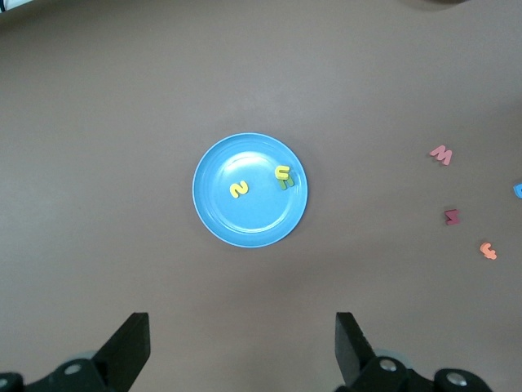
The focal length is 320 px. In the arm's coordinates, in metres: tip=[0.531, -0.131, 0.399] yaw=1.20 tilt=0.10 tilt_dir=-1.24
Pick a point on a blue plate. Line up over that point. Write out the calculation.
Blue plate: at (256, 218)
Going straight down, the gripper lands at: (275, 199)
Error right in the picture: about -0.034 m
Error up in the picture: about -0.032 m
Picture right, in the arm's axes = (cos(yaw), sin(yaw)) = (cos(1.20), sin(1.20)) = (0.362, 0.932)
Picture up, in the arm's axes = (-sin(yaw), cos(yaw)) = (-0.932, 0.362)
Move = error right * picture right + error up * picture up = -0.034 * (0.362, 0.932) + (-0.032) * (-0.932, 0.362) = (0.018, -0.043) m
New position = tip + move = (0.531, -0.131) + (0.018, -0.043) = (0.549, -0.174) m
Length of the move = sqrt(0.018^2 + (-0.043)^2) = 0.047 m
Lined up before the move (within 0.02 m)? 0.047 >= 0.02, so no
